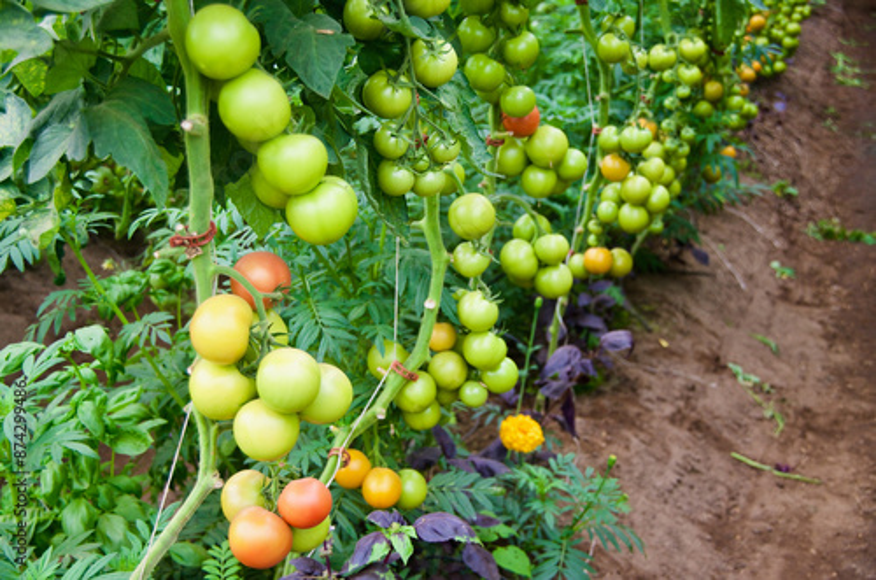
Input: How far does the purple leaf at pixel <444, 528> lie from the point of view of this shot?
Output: 1.025 metres
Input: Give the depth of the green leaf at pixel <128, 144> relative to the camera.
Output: 0.719 metres
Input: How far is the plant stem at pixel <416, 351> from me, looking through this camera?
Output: 1.085 metres
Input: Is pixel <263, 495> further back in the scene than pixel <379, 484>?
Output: Nope
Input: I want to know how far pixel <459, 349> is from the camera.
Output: 1.164 metres
